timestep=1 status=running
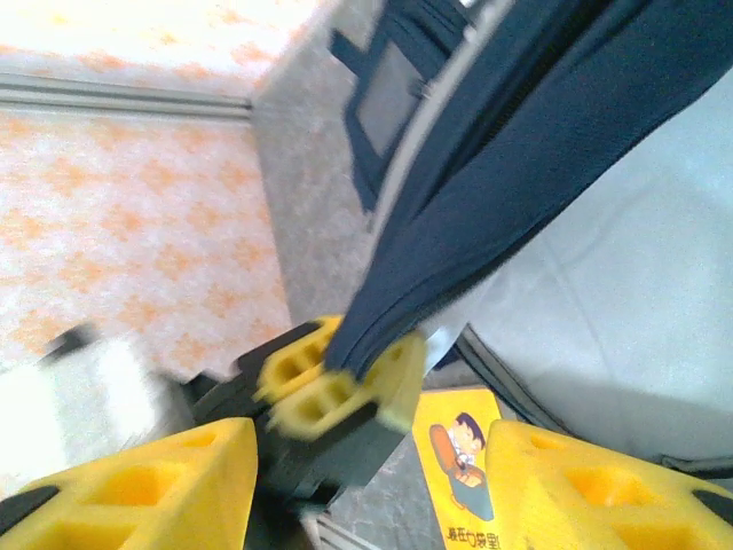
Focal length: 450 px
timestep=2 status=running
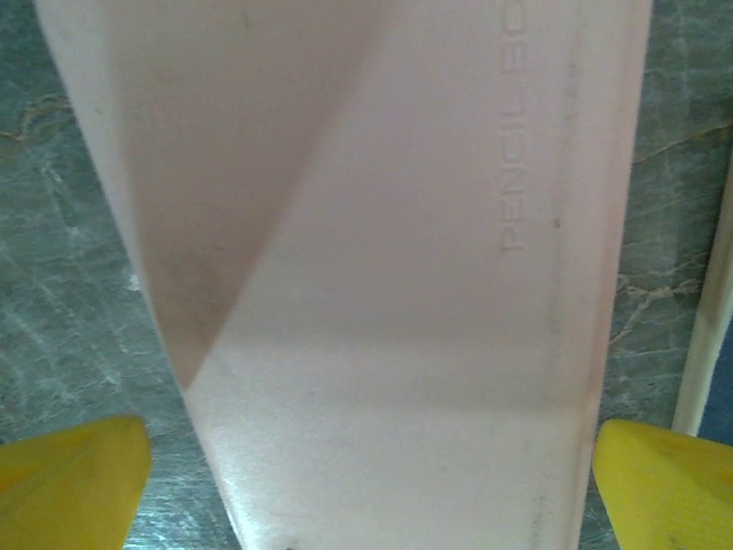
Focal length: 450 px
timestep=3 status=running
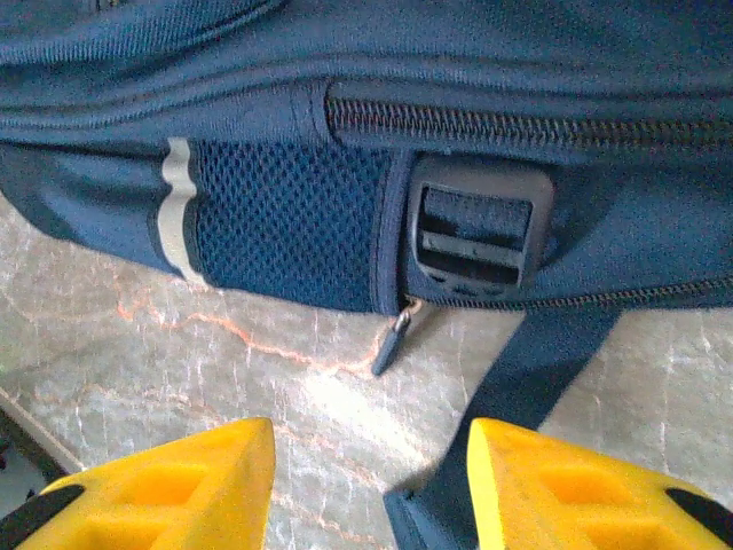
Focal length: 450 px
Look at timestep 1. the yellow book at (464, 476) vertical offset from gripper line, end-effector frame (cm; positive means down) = 31
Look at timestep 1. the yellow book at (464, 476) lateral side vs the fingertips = right
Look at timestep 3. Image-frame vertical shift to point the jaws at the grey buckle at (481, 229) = up
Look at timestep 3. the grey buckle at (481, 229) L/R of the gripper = right
